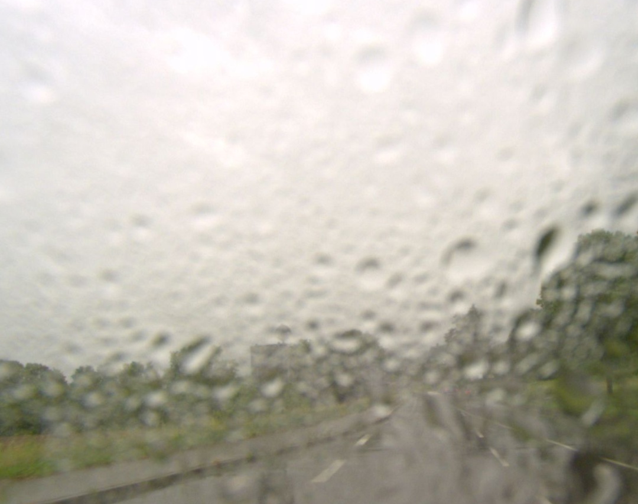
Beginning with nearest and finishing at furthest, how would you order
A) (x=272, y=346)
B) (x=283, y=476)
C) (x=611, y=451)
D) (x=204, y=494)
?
(x=204, y=494) → (x=283, y=476) → (x=272, y=346) → (x=611, y=451)

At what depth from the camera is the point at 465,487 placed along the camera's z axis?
789 centimetres

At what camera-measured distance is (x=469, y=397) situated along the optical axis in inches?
1562

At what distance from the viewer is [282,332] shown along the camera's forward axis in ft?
65.8

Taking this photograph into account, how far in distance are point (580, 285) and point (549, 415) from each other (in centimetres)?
1034

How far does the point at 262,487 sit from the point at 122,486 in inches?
97.9

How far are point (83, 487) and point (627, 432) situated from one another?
18129mm

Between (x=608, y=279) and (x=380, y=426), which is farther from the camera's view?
(x=608, y=279)

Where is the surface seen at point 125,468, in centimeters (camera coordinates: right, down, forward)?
(-411, 459, 1130)

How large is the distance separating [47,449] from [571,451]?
12.0 meters

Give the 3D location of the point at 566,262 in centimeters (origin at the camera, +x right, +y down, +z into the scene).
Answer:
(1767, 62, 3752)

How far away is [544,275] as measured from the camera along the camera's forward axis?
125 feet

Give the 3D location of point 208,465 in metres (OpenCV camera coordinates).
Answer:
(-2.28, 4.35, 10.70)

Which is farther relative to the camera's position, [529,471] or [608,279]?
[608,279]

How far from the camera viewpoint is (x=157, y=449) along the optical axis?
501 inches

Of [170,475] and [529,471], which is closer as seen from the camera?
[529,471]

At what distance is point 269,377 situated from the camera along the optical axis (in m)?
19.9

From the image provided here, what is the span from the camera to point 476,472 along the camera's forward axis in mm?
9467

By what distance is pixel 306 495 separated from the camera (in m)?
7.96

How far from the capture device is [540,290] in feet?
122

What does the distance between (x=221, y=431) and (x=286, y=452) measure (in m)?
4.63

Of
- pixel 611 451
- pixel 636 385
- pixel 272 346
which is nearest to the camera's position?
pixel 272 346

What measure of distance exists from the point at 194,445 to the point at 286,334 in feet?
22.2
